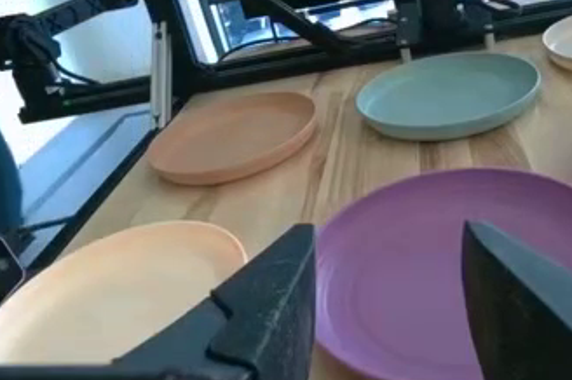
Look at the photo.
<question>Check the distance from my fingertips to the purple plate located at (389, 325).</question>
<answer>9.5 inches.</answer>
